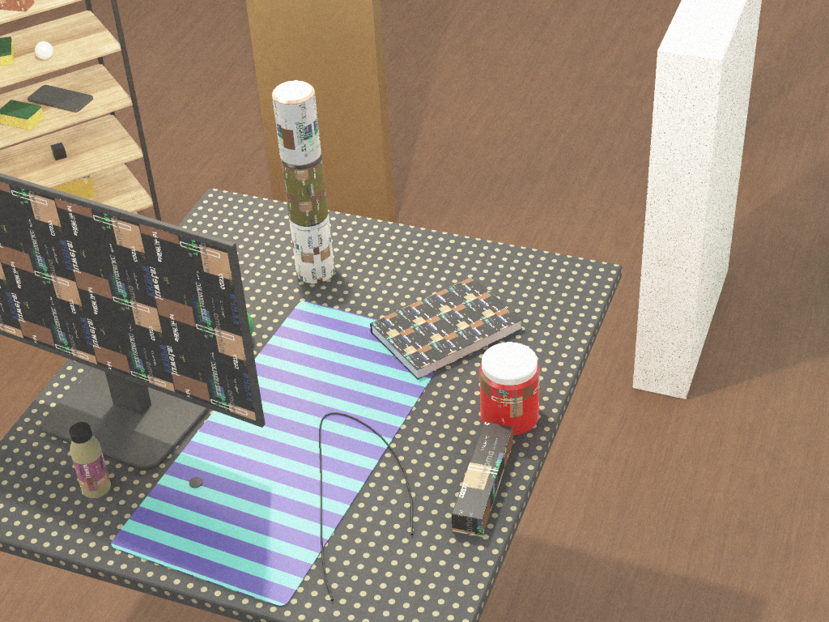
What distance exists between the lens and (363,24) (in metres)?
3.404

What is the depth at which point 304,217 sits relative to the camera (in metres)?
2.282

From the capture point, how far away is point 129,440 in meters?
2.093

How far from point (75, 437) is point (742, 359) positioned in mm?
1896

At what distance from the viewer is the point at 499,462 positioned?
1.986 meters

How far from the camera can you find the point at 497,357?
2036mm

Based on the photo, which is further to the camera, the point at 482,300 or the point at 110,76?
the point at 110,76

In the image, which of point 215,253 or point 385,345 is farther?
point 385,345

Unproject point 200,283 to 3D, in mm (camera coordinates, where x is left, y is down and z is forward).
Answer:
(285, -36, 1853)

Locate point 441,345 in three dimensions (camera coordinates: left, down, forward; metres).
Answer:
(-0.043, 0.055, 2.205)

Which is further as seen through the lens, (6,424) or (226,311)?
(6,424)

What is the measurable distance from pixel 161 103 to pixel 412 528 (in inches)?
108.29

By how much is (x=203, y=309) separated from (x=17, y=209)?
1.024ft

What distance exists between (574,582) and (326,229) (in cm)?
100.7

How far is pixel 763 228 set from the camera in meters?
3.750

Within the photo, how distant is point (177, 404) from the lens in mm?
2149

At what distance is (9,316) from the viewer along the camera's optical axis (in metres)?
2.127
